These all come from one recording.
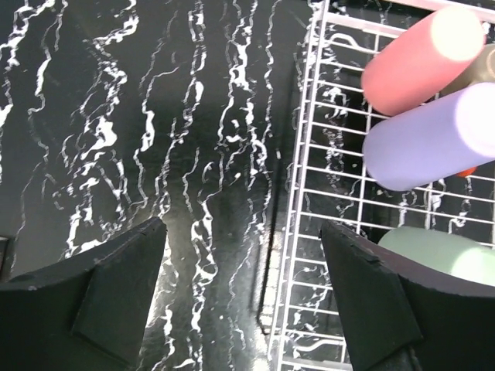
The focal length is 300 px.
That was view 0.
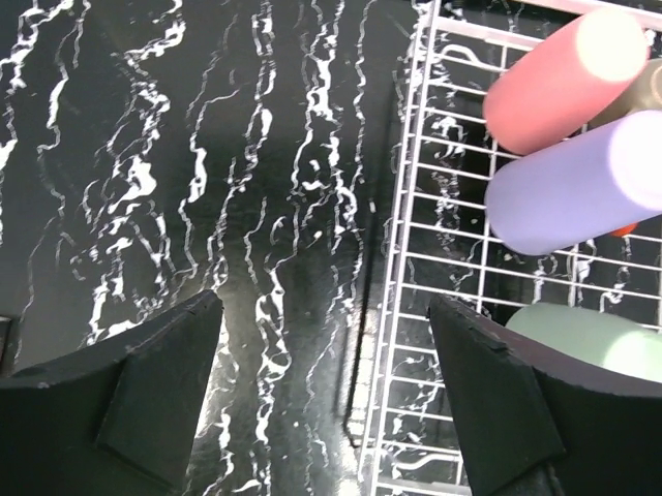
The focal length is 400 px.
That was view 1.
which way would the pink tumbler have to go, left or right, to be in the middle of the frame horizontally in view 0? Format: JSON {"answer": "left"}
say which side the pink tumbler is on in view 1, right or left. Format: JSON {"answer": "right"}
